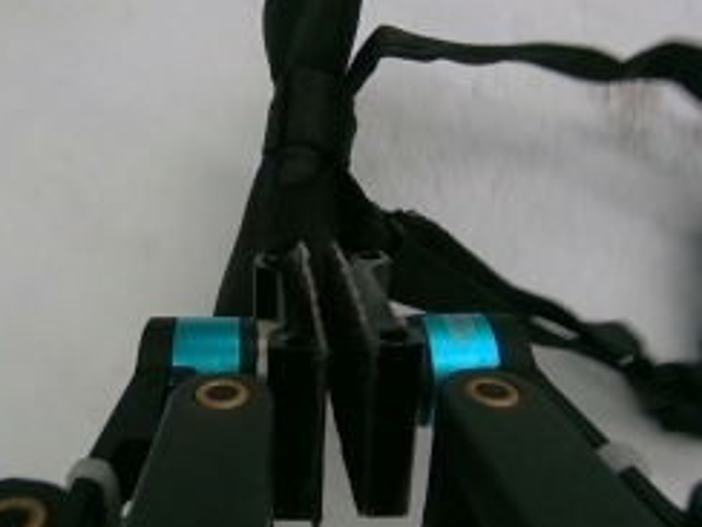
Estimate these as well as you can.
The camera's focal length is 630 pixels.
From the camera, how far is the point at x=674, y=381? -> approximately 0.137 m
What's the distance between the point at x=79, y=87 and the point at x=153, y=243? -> approximately 0.071 m
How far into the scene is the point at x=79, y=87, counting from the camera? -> approximately 0.194 m
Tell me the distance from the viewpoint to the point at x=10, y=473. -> approximately 0.135 m
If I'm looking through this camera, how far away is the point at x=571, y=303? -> approximately 0.149 m
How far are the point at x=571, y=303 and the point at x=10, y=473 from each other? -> approximately 0.134 m
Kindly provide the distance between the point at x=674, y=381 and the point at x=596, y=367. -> approximately 0.014 m
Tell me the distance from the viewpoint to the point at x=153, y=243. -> approximately 0.163 m
